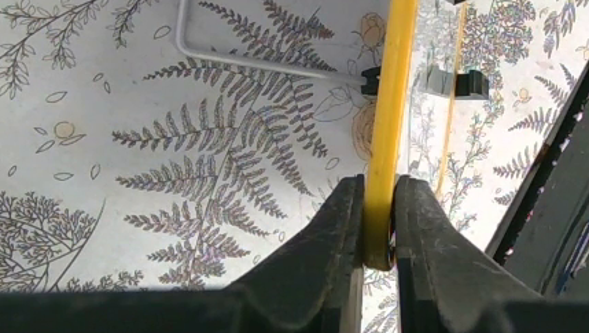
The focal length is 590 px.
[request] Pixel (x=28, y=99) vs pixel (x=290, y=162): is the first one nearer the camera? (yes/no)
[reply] yes
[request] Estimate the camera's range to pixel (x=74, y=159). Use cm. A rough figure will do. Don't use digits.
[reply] twenty-seven centimetres
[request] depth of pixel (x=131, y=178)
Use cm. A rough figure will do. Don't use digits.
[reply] twenty-eight centimetres
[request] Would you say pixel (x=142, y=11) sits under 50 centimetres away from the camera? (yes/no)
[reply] yes
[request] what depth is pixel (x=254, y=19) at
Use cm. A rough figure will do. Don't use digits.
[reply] twenty-nine centimetres
